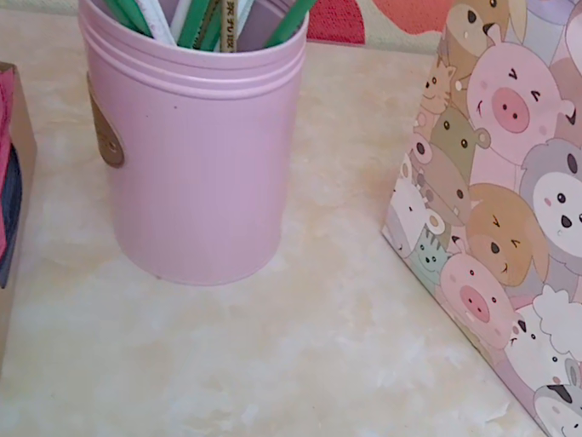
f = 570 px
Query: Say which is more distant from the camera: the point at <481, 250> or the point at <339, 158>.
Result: The more distant is the point at <339, 158>.
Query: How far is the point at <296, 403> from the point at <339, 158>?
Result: Somewhere around 22.3 centimetres.
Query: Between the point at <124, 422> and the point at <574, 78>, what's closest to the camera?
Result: That would be the point at <574, 78>.
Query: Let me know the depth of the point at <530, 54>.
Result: Approximately 28.6 centimetres.
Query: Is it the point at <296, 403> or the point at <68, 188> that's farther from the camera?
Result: The point at <68, 188> is further.
